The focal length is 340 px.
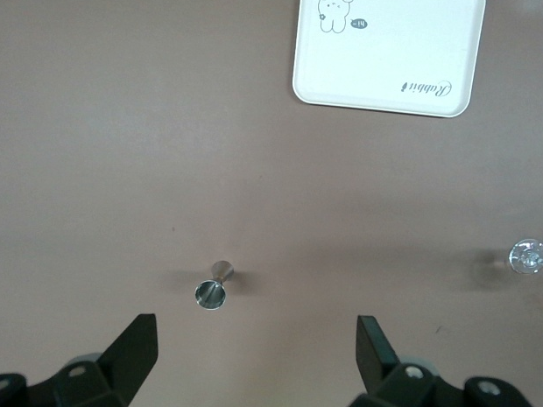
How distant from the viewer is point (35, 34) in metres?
0.581

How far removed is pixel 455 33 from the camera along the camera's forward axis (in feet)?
1.878

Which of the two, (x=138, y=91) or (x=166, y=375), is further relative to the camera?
(x=166, y=375)

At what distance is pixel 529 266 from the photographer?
0.619m

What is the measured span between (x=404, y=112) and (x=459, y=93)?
10.1 centimetres

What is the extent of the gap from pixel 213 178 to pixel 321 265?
25.4cm

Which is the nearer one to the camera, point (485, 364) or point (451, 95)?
point (451, 95)

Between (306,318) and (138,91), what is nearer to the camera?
(138,91)

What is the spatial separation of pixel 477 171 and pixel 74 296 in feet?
2.557

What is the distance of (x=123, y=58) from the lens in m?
0.585

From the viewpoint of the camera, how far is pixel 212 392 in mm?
662

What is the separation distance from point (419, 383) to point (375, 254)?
549 mm

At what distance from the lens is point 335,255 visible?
0.625m

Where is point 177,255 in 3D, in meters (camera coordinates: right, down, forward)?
(-0.173, 0.095, 0.627)

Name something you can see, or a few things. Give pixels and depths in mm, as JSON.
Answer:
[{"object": "jigger", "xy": [213, 287], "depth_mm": 530}]

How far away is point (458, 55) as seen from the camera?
57.7 cm

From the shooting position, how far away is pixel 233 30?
0.578 metres

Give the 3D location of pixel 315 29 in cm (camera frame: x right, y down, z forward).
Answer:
(7.5, -29.6, 57.5)
